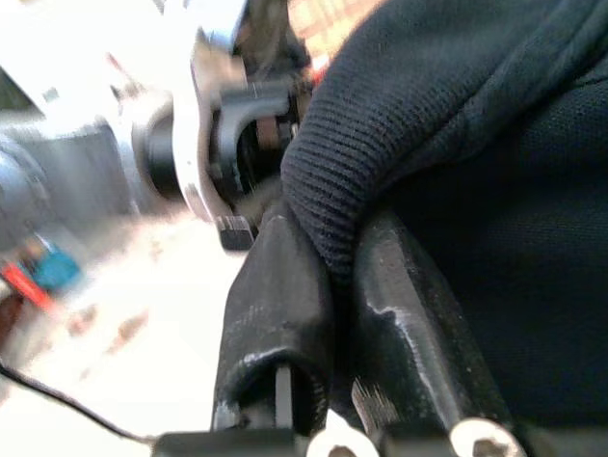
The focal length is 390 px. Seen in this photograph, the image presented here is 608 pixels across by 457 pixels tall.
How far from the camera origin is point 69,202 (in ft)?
0.571

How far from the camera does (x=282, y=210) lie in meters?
0.071

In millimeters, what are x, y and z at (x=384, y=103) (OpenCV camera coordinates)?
(15, -23, 70)

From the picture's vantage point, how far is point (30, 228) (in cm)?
17.0

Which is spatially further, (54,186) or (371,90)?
(54,186)

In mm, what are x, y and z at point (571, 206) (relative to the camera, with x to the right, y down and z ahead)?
(58, -5, 83)

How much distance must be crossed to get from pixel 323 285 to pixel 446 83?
0.046 meters

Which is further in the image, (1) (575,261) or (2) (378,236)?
(1) (575,261)

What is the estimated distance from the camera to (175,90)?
144mm

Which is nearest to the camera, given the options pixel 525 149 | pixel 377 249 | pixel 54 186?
pixel 377 249

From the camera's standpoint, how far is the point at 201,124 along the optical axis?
143 mm

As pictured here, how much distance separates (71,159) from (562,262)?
0.182 metres

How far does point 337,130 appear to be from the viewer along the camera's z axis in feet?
0.218

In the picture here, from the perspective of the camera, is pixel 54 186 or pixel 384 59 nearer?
pixel 384 59

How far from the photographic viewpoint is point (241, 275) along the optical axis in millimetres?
66

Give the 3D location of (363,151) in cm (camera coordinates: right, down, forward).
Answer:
(1.0, -1.3, 6.5)

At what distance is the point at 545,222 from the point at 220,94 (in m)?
0.119

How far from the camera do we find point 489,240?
8.8 cm

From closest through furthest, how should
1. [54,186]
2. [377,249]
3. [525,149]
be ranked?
[377,249] → [525,149] → [54,186]

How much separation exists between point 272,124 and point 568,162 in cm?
9.7

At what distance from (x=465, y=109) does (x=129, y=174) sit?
14.1 cm

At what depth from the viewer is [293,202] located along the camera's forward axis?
0.226 ft

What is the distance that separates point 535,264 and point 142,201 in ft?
0.497
